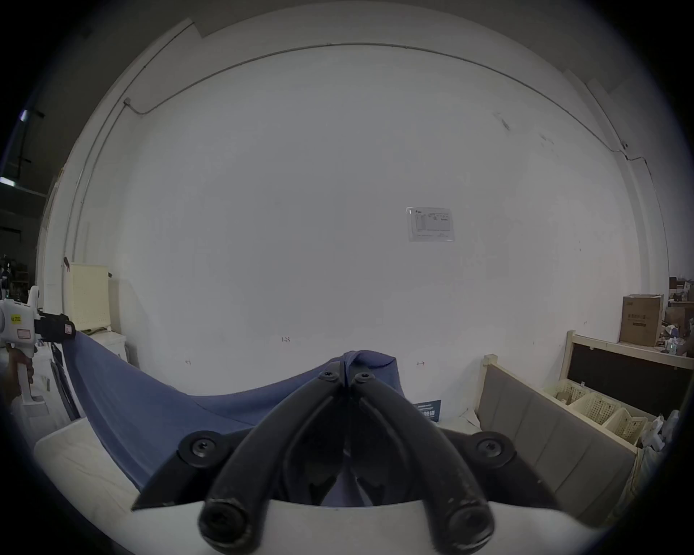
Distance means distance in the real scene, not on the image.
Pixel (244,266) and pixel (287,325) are three hundred forty-six millimetres apart.
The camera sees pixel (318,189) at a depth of eight hundred ninety-four millimetres.
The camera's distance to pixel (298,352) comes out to eight hundred sixty-nine millimetres.
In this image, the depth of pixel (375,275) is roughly eight hundred seventy-three millimetres.
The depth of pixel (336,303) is eight hundred seventy-four millimetres.
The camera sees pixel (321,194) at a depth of eight hundred ninety-three millimetres.
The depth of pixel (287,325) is eight hundred seventy-six millimetres.
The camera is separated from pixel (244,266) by eight hundred ninety-four millimetres.
